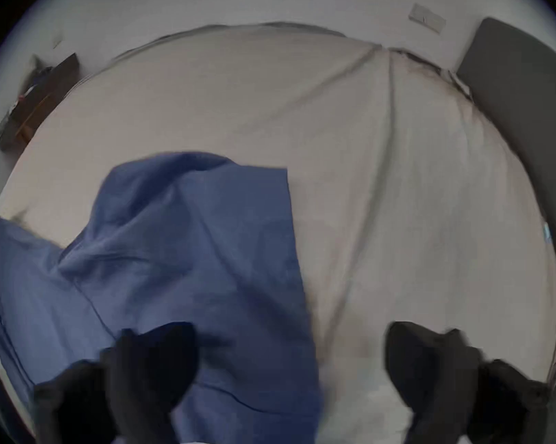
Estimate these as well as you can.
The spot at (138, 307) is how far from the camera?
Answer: about 105 millimetres
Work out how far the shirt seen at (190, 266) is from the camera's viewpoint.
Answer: about 123 millimetres
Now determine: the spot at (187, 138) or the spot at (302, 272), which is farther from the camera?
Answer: the spot at (187, 138)
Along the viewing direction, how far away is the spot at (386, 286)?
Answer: about 119 millimetres
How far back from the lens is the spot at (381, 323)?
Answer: about 107 millimetres
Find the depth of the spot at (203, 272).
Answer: about 120 millimetres
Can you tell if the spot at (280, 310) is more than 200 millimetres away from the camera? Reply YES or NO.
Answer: NO
